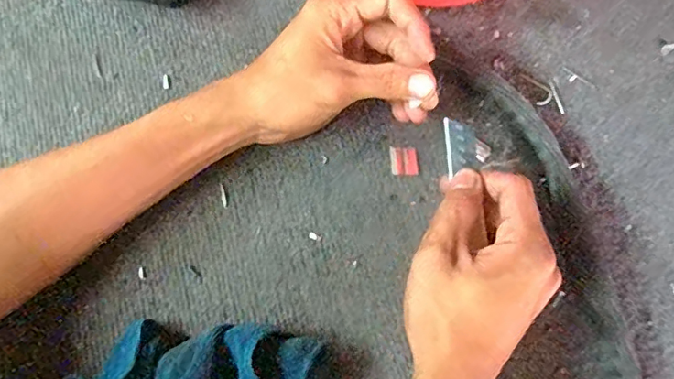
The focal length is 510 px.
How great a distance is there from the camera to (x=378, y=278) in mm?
343

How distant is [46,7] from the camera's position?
1.300ft

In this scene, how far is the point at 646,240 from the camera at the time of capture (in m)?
0.34

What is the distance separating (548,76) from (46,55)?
377 millimetres

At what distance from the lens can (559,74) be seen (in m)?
0.38

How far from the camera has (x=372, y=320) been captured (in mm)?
336

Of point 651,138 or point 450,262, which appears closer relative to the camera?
point 450,262

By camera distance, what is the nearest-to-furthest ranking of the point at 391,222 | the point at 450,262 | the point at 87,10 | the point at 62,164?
1. the point at 450,262
2. the point at 62,164
3. the point at 391,222
4. the point at 87,10

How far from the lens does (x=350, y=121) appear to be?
0.37m

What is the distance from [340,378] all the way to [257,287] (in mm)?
79

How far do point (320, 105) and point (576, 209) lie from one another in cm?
18.7

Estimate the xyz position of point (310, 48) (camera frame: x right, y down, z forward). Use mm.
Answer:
(-16, -84, 306)

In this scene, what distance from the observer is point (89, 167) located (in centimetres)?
30.4

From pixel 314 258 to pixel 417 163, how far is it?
9.8 centimetres

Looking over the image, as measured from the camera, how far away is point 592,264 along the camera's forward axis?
33.8 centimetres

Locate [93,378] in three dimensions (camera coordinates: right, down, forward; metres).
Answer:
(-0.156, 0.121, 0.329)

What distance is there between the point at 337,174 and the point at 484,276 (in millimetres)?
136

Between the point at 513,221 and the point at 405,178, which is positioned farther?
the point at 405,178

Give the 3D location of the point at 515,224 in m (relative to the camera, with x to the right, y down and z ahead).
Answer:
(0.097, 0.019, 0.279)

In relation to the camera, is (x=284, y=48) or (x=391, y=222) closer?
(x=284, y=48)

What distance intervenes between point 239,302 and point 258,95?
0.447 feet

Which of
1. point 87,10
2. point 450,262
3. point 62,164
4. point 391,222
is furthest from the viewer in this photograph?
point 87,10

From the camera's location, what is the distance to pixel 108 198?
1.037 ft
